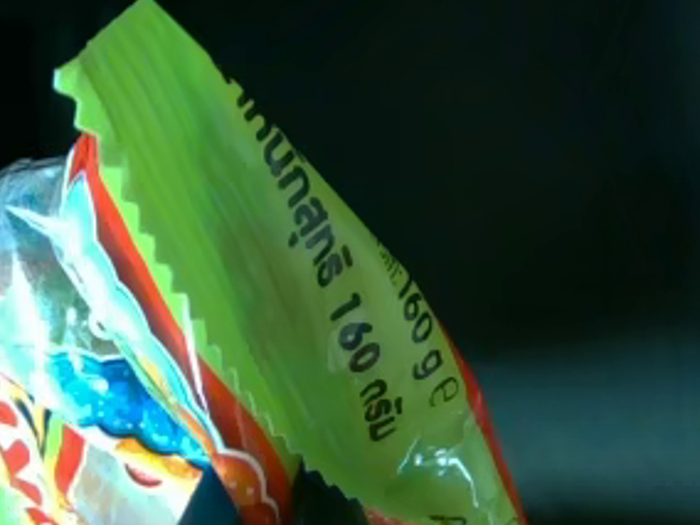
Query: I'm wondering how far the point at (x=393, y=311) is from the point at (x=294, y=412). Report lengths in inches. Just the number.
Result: 0.8
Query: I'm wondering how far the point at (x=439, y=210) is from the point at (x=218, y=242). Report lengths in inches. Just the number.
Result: 4.7
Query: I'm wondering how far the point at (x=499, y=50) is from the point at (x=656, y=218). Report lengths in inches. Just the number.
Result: 2.0
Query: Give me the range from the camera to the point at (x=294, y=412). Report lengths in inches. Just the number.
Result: 3.4
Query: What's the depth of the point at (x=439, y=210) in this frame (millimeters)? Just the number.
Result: 197
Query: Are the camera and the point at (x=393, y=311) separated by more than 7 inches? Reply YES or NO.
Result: NO
